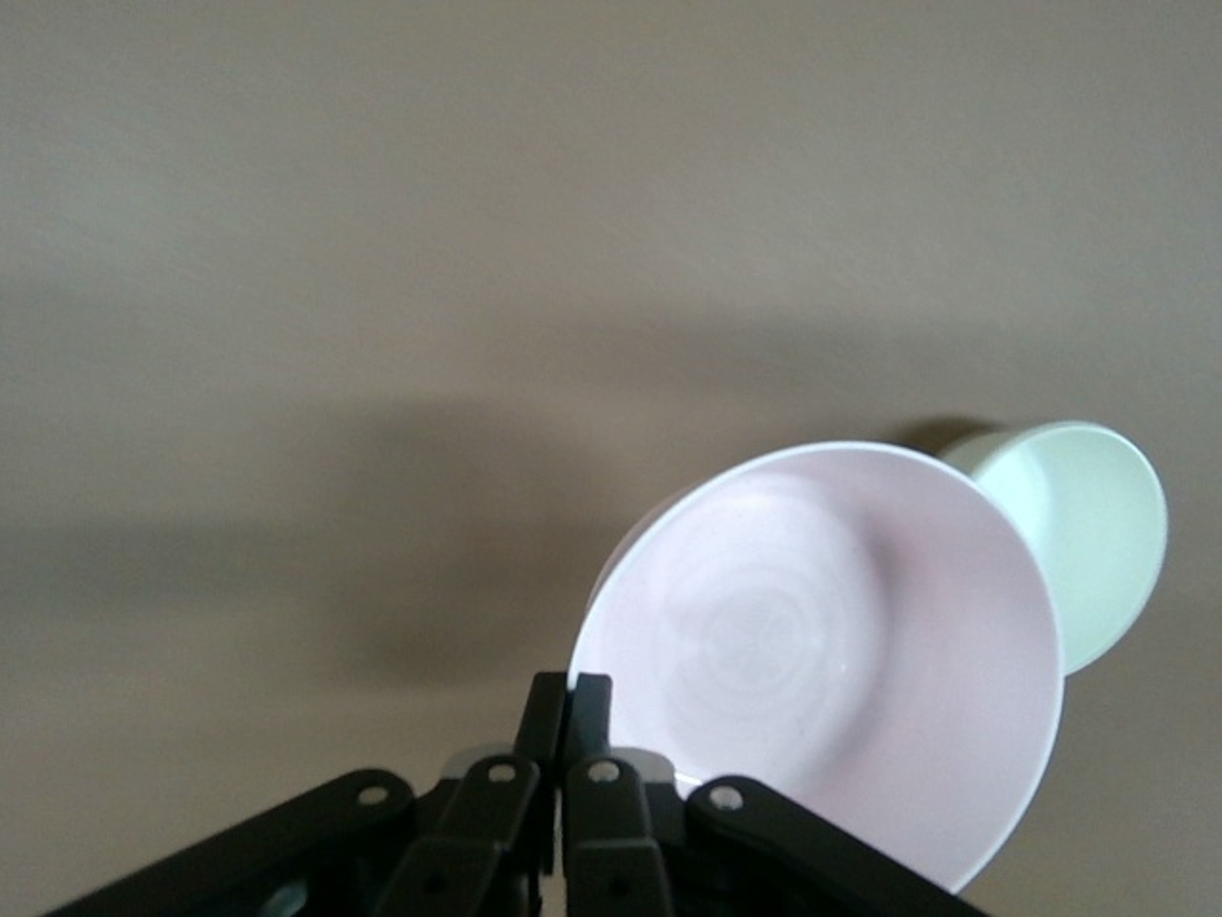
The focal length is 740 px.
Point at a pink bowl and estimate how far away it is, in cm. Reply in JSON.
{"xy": [825, 625], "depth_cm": 19.5}
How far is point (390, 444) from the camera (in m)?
0.279
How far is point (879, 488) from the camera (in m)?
0.177
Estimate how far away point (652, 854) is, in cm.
9.3
